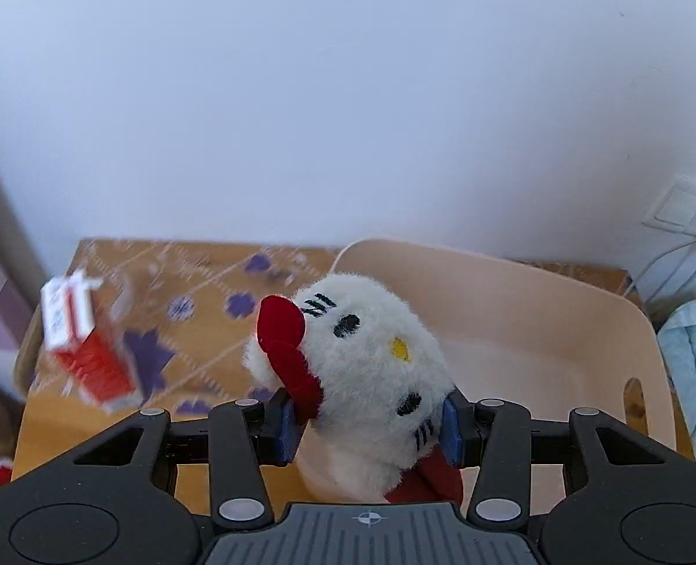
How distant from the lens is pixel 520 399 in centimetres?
32.4

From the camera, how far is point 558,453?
80mm

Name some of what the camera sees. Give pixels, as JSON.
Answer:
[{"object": "red bow", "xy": [292, 352]}, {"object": "beige plastic bin", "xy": [576, 329]}]

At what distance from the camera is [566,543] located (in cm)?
4.1

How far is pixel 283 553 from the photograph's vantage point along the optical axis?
47 mm

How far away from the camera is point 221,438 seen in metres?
0.08

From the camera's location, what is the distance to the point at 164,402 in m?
0.32

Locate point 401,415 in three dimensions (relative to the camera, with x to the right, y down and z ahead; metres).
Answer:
(0.017, 0.043, 0.111)

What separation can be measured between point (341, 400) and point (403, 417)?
0.070 ft

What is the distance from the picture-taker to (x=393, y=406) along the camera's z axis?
11.0 cm

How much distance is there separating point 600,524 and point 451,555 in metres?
0.03

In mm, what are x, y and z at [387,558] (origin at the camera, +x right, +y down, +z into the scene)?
(6, 45, 46)

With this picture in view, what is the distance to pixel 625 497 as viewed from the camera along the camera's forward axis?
1.83 inches

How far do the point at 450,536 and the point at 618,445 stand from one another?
55mm

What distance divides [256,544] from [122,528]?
0.089 feet
